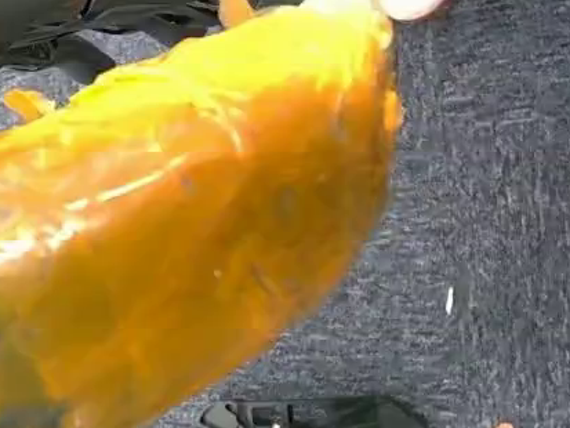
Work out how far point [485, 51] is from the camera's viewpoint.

Approx. 641 mm.

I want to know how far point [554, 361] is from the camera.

Approx. 588 mm.

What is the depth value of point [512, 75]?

Approx. 631 mm.

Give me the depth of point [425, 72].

Approx. 654 mm.

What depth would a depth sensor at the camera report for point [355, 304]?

Approx. 641 mm.

